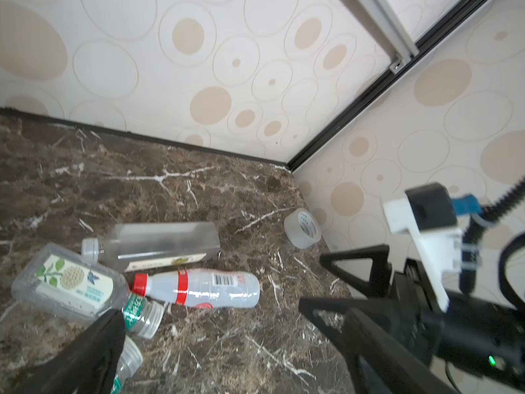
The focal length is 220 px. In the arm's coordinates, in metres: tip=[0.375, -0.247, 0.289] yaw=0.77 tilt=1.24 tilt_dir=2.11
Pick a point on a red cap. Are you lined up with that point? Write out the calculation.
Red cap: pixel (139, 288)
Going straight down, the gripper lands at: (105, 375)
Gap right in the picture ≈ 0.009 m
Gap up in the picture ≈ 0.090 m
Picture right, in the arm's axes = (cos(yaw), sin(yaw)) = (cos(0.77), sin(0.77)) = (0.718, 0.696)
Picture up, in the arm's axes = (-sin(yaw), cos(yaw)) = (-0.696, 0.718)
Move = gap right × picture right + gap up × picture up = 0.009 × (0.718, 0.696) + 0.090 × (-0.696, 0.718) = (-0.056, 0.071) m
Goal = tip + move = (0.375, -0.247) + (-0.056, 0.071) = (0.319, -0.176) m
Distance to move = √((-0.056)² + 0.071²) = 0.090 m
Lined up (within 0.02 m)? 0.090 ≥ 0.02, so no
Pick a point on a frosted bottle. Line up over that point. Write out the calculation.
Frosted bottle: pixel (198, 288)
Going straight down, the gripper lands at: (105, 375)
Gap right in the picture ≈ 0.090 m
Gap up in the picture ≈ 0.098 m
Picture right, in the arm's axes = (cos(yaw), sin(yaw)) = (cos(0.77), sin(0.77)) = (0.718, 0.696)
Picture up, in the arm's axes = (-sin(yaw), cos(yaw)) = (-0.696, 0.718)
Move = gap right × picture right + gap up × picture up = 0.090 × (0.718, 0.696) + 0.098 × (-0.696, 0.718) = (-0.004, 0.133) m
Goal = tip + move = (0.375, -0.247) + (-0.004, 0.133) = (0.371, -0.114) m
Distance to move = √((-0.004)² + 0.133²) = 0.133 m
Lined up before moving (within 0.02 m)? 0.133 ≥ 0.02, so no
